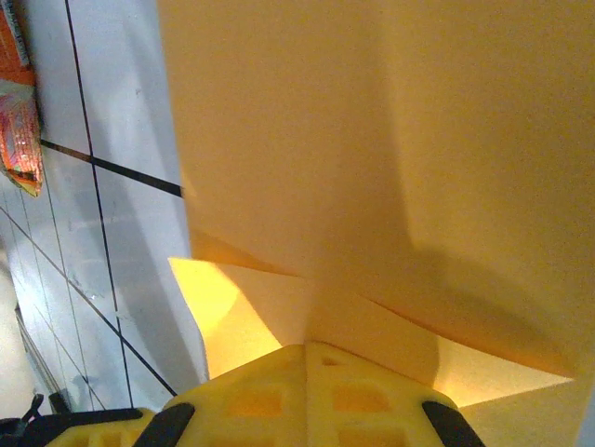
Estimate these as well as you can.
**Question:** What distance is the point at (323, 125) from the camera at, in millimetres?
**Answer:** 74

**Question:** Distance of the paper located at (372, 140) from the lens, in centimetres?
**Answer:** 6.7

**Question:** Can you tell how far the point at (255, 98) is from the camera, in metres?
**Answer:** 0.087

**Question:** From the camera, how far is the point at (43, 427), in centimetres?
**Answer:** 13.5

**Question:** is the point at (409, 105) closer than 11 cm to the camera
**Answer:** Yep

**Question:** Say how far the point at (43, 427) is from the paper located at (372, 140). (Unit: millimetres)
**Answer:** 156

